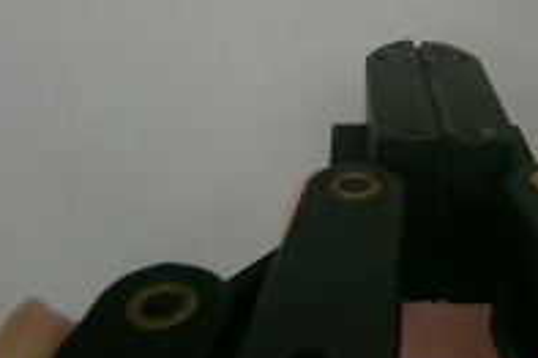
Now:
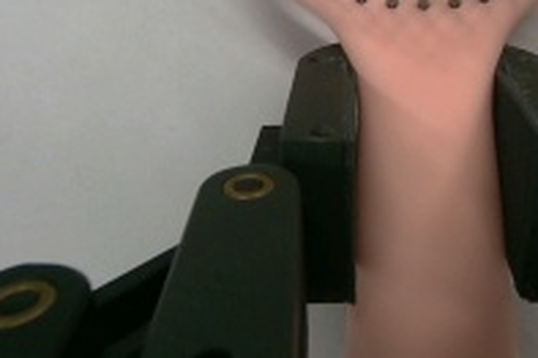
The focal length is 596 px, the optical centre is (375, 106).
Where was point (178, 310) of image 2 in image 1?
on the gripper
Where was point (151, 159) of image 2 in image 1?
hidden
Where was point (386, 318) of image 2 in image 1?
out of view
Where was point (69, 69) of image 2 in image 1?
[152, 218]
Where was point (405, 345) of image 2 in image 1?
out of view
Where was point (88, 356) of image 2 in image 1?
on the gripper
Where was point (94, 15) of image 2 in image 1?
[188, 171]
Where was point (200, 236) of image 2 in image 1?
on the gripper
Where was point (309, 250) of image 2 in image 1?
on the gripper
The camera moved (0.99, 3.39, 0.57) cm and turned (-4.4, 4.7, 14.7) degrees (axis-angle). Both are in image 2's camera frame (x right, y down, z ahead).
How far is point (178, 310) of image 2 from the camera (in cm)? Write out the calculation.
In image 1: it moves with the camera, so can't triangulate
Depth ≈ 5.4 cm
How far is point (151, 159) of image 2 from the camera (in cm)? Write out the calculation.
In image 1: hidden, so can't triangulate
Depth ≈ 11.2 cm
